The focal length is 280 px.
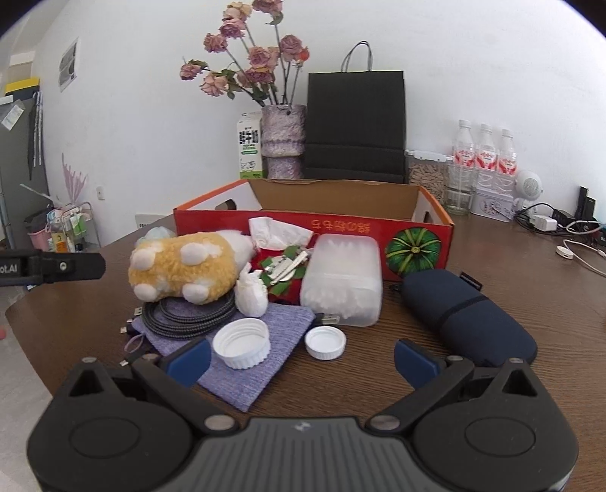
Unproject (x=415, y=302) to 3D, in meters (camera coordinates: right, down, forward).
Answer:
(0.098, 0.025, 0.233)

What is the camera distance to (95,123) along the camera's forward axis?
3.657 ft

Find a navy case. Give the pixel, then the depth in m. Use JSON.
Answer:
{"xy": [470, 314], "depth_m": 0.194}

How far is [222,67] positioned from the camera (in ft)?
2.48

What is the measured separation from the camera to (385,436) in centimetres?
5.2

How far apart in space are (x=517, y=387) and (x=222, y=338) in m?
0.18

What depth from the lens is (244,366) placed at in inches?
7.20

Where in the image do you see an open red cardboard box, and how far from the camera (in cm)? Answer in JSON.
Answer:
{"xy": [341, 231], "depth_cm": 28.4}

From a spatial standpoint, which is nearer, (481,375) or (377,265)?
(481,375)

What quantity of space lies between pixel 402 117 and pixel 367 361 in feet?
1.91

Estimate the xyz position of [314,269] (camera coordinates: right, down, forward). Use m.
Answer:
(0.009, -0.003, 0.237)

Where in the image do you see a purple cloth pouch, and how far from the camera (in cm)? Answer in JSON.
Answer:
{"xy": [260, 380], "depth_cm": 17.6}

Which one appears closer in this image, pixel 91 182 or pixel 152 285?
pixel 152 285

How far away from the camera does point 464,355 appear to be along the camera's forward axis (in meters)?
0.17

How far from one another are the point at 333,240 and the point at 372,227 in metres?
0.04

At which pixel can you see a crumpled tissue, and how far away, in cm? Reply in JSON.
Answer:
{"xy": [277, 233], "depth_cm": 28.4}

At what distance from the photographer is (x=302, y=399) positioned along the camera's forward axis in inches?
6.76

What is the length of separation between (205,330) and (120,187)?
1.44 meters

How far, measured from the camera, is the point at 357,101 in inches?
22.97

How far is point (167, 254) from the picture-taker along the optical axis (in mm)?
216

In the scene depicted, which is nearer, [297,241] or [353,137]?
[297,241]

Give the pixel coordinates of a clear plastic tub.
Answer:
(345, 280)

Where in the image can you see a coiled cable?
(189, 318)
